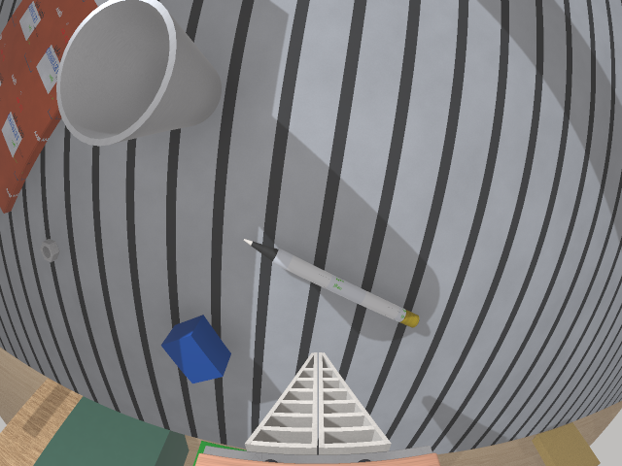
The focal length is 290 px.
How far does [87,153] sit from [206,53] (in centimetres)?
12.8

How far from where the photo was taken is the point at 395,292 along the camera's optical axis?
218mm

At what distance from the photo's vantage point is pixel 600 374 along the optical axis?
0.267 meters

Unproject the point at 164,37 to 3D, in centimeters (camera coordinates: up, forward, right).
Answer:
(10.8, 12.3, -8.1)

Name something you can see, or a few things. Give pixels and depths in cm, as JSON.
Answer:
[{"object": "block", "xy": [197, 349], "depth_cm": 20.3}, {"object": "book", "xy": [32, 83], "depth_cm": 15.4}, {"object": "cup", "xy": [131, 75], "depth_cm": 13.7}, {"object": "marker", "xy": [336, 284], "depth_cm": 20.4}]

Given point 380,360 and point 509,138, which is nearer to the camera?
point 509,138

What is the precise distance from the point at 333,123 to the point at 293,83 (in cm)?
3.8

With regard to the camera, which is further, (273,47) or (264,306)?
(264,306)

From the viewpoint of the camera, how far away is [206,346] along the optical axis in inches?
8.29

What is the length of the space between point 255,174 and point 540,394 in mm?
437

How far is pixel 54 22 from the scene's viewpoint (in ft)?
0.454

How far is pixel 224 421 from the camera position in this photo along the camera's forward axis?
27.2cm

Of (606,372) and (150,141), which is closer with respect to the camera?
(150,141)

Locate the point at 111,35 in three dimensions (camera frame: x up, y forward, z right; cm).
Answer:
(10.0, 10.0, -10.1)

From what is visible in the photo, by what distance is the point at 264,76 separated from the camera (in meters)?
0.173

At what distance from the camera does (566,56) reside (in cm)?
15.3

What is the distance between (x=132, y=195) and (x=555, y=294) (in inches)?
15.56

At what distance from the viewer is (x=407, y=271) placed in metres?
0.212
